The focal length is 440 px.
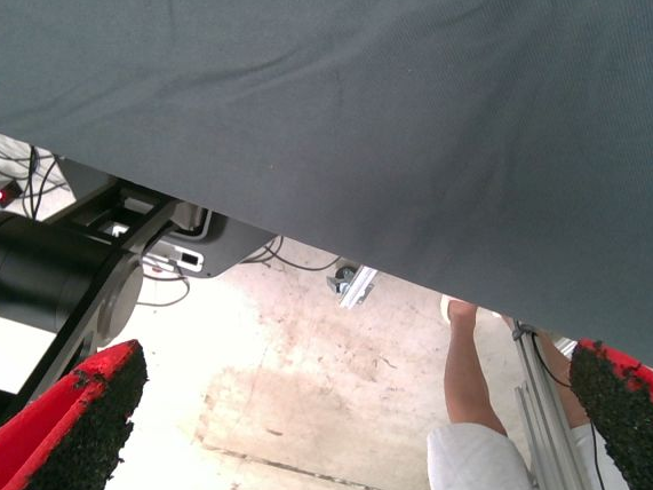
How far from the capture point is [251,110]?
0.662 ft

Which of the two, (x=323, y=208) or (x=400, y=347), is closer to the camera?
(x=323, y=208)

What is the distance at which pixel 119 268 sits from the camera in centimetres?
50.7

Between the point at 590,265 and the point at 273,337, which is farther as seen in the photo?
the point at 273,337

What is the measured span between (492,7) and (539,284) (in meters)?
0.144

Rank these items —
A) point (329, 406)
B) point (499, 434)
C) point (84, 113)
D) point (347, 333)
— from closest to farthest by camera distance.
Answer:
point (84, 113) < point (499, 434) < point (347, 333) < point (329, 406)

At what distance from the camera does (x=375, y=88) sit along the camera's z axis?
0.190 metres

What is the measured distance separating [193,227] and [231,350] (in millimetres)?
973

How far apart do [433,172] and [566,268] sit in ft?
0.304

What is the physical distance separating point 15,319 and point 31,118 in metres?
0.381

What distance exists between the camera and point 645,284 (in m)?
0.234

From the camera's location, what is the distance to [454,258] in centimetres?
23.7

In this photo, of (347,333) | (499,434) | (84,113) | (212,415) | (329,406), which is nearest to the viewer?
(84,113)

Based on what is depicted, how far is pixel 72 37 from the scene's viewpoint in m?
0.190

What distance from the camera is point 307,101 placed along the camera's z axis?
0.197 metres

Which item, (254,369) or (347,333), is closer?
(347,333)

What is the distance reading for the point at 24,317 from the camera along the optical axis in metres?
0.487

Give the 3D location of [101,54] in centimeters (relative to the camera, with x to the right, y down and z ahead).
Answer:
(-10.0, -8.4, 19.3)

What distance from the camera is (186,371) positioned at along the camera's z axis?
6.220ft

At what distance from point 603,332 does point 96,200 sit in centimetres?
70.7

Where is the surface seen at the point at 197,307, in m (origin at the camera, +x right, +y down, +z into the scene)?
(-0.483, 0.234, 1.638)

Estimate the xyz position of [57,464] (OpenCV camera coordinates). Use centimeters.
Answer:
(-4.1, 3.3, 6.4)

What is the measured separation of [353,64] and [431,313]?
4.729ft
